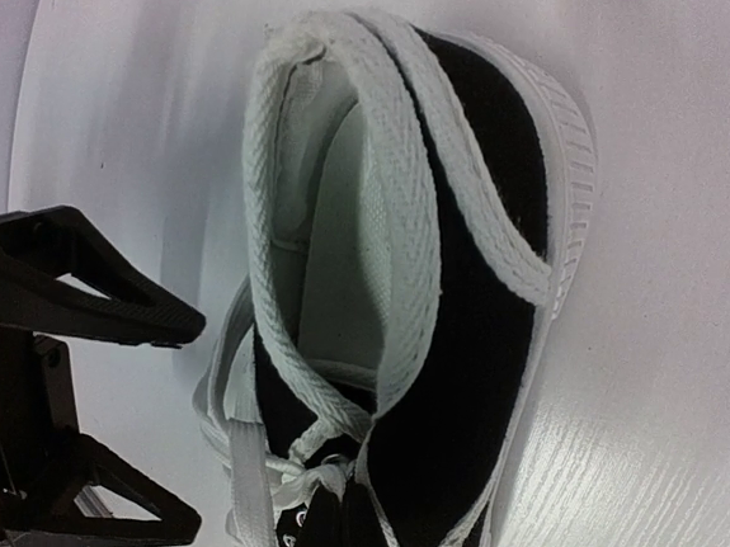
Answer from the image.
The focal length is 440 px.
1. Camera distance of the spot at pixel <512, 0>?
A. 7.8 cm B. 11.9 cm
B.
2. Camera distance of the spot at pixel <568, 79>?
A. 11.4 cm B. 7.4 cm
A.
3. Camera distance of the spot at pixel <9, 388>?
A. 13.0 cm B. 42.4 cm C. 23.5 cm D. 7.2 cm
A.
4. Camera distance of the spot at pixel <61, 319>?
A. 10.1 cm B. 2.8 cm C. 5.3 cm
A.
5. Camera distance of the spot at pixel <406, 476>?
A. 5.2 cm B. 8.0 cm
B.
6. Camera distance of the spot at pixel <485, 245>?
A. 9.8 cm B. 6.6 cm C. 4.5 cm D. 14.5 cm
B.
